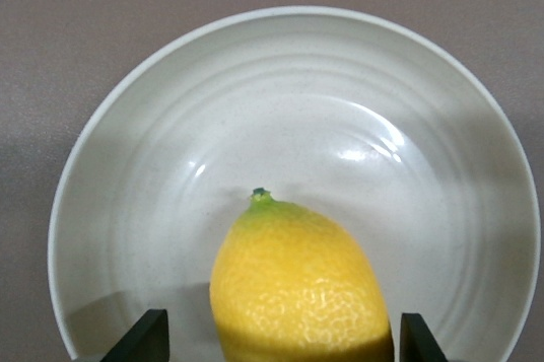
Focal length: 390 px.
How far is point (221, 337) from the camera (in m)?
0.130
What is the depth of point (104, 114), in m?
0.137
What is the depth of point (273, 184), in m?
0.160
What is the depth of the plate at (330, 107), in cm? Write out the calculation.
Real size ≈ 18.6 cm
Edge pixels: (49, 252), (528, 164)
Apparent size = sqrt((528 - 49)^2 + (252 - 164)^2) = 487 px
Depth = focal length * real size / apparent size = 390 * 18.6 / 487 = 14.9 cm
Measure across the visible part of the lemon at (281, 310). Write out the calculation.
Real size ≈ 5.6 cm
Edge pixels: (216, 327), (378, 286)
Apparent size = sqrt((378 - 216)^2 + (327 - 286)^2) = 167 px
